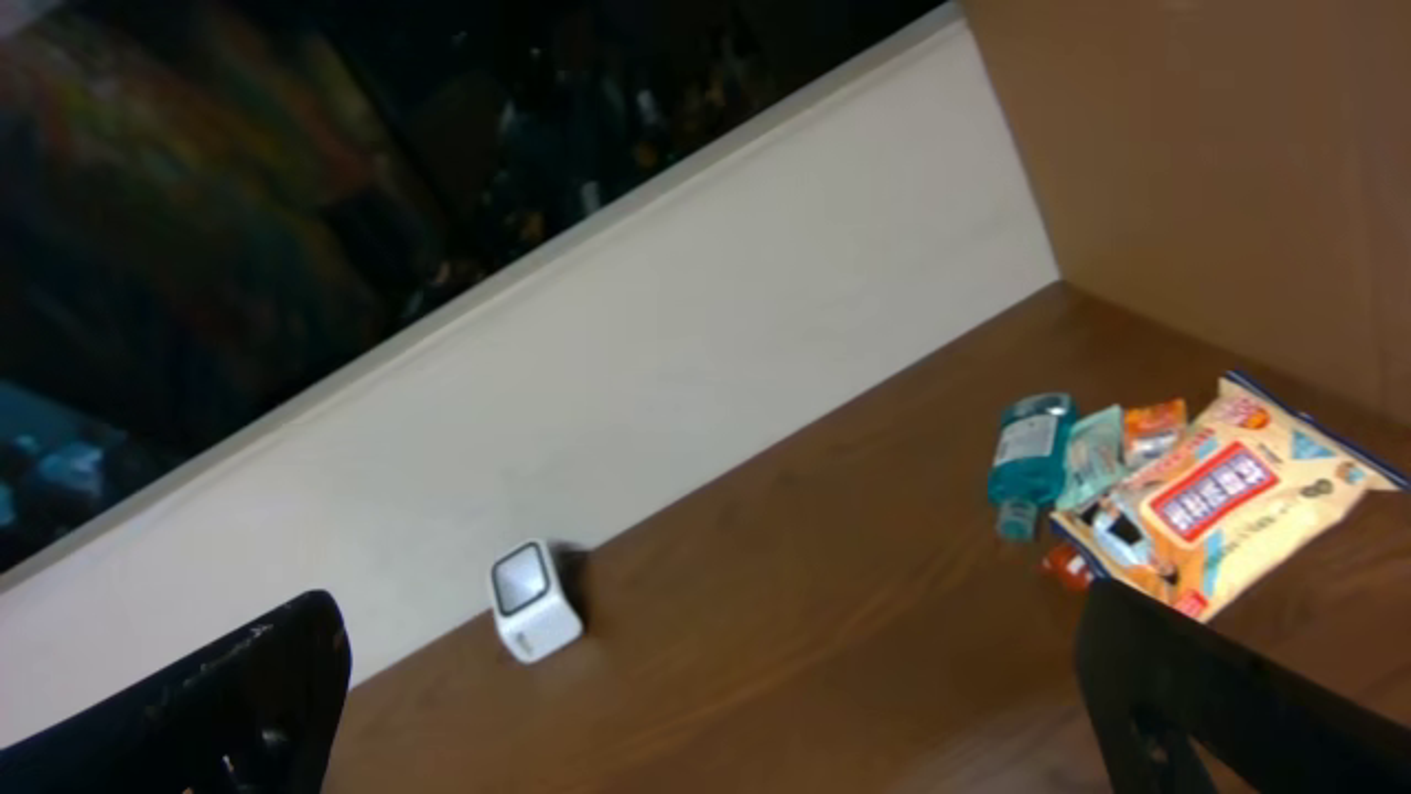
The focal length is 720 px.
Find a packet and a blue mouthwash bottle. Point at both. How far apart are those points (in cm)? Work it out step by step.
Packet: at (1094, 466), depth ≈ 65.2 cm
Blue mouthwash bottle: at (1026, 475), depth ≈ 68.6 cm
Difference in the image plane ≈ 4.9 cm
Depth difference = 68.6 - 65.2 = 3.4 cm
Straight-line distance = sqrt(difference in the image plane^2 + depth difference^2) = sqrt(4.9^2 + 3.4^2) = 6.0 cm
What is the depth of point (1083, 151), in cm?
74.9
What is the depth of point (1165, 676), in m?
0.077
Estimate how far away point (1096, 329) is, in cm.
84.2
